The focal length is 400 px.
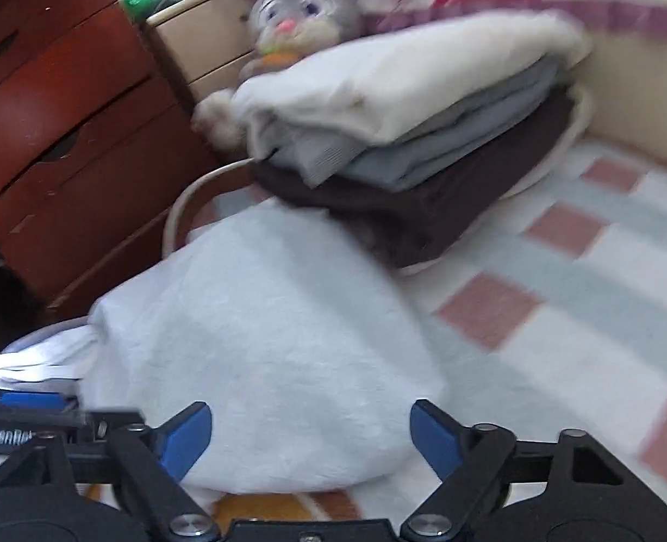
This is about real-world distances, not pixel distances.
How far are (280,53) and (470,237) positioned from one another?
0.479m

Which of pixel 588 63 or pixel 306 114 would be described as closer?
pixel 306 114

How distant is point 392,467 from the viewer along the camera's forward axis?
0.779ft

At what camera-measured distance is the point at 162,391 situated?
28.9 centimetres

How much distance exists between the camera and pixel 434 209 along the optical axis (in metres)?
0.321

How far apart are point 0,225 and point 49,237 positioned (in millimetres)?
85

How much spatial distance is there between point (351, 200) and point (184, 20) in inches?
24.21

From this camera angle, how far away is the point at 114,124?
0.510 metres

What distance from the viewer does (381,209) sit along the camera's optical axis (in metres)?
0.333

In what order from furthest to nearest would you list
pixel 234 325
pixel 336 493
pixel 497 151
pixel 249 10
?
pixel 249 10, pixel 497 151, pixel 234 325, pixel 336 493

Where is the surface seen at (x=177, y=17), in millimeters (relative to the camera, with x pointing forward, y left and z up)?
(648, 290, 504)

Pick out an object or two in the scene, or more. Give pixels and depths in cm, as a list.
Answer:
- checked bed (587, 319): 28.0 cm
- pale grey garment (261, 330): 28.4 cm

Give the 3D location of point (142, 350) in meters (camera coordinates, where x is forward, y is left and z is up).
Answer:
(0.314, 0.160, -0.064)

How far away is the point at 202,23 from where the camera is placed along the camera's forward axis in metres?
0.674

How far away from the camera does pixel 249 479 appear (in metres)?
0.243

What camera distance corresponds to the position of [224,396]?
10.58 inches

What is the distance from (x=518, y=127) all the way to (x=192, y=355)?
38.8 cm

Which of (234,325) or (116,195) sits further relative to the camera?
(116,195)
